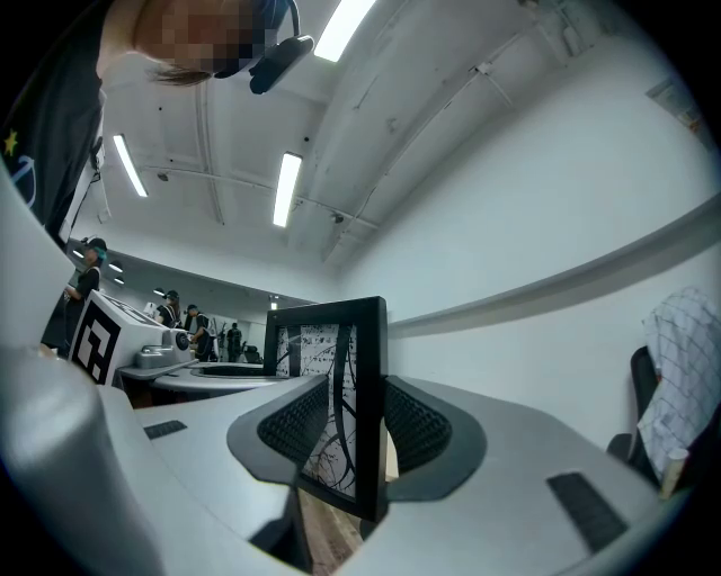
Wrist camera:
What depth does the camera see the surface at <408, 150> at (metres)? Roughly is fine.
Answer:
approx. 1.5 m
Estimate the camera's range to the surface at <207, 235>. (Unit: metres) Roughly is fine.
Answer:
approx. 2.8 m
Estimate the camera's range to the surface at <344, 306>. (Unit: metres) Roughly is fine.
Answer:
approx. 0.1 m
Of the surface at <497, 371> and the surface at <353, 134>, which one is farther from the camera?
Answer:
the surface at <353, 134>
Estimate the distance from the camera to the surface at <293, 273>. (Unit: metres) Roughly is fine.
Answer:
approx. 3.6 m
Tell me how far into the scene the surface at <311, 241> sits, measured from the camera. (Unit: metres) Roughly is fine.
Answer:
approx. 3.5 m
